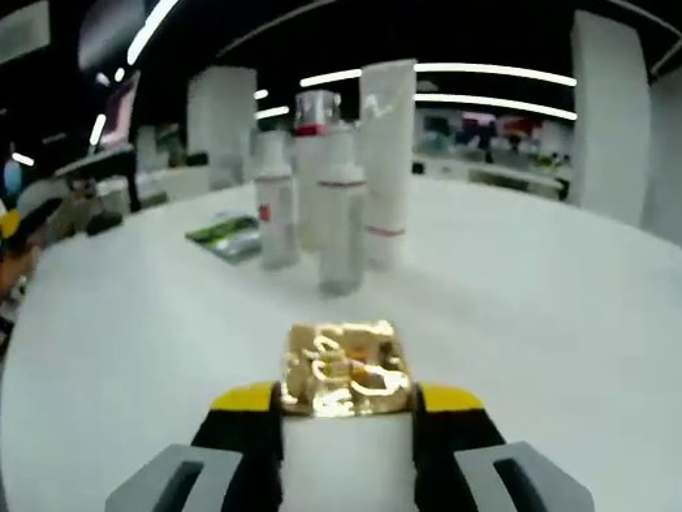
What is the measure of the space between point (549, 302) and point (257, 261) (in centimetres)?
27.8

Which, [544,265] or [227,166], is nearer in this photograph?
[544,265]

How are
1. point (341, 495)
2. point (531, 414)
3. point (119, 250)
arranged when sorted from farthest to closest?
point (119, 250)
point (531, 414)
point (341, 495)

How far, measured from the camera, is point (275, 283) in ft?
0.748

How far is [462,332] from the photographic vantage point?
0.161 metres

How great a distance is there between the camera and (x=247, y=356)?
0.477ft

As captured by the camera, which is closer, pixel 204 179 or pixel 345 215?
pixel 345 215

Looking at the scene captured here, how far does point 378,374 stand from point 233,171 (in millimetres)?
4178

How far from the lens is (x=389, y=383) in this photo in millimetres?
121

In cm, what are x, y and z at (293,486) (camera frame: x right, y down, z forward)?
(-1.9, 8.6, 7.6)

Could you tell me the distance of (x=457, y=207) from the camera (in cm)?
50.1

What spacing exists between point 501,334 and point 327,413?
123mm

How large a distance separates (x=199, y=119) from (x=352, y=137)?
4.892 metres

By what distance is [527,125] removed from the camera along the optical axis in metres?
3.750

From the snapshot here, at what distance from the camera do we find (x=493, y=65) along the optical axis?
308.3cm

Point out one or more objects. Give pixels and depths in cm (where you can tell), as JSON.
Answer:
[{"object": "white table", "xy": [614, 344]}, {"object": "gold sachet", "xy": [345, 368], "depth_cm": 13.0}, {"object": "flat green packet", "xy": [227, 233], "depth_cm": 34.6}]

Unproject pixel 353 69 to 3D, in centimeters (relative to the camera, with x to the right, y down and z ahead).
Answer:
(19.5, -336.0, 417.2)

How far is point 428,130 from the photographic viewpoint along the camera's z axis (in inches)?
185.17
